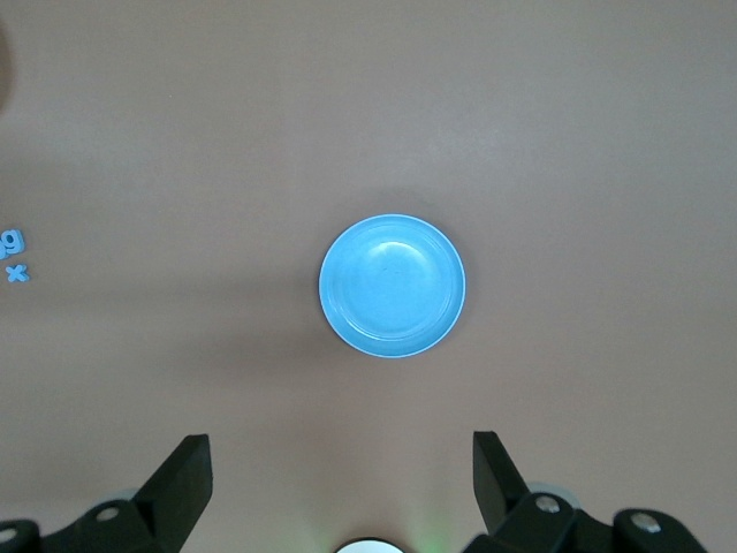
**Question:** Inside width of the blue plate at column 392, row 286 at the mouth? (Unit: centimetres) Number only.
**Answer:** 18.3

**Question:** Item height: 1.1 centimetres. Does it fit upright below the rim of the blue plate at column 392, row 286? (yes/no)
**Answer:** Yes

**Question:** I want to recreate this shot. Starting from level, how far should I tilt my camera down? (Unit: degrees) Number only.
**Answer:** 80

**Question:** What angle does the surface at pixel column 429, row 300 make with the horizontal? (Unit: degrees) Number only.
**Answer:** 10

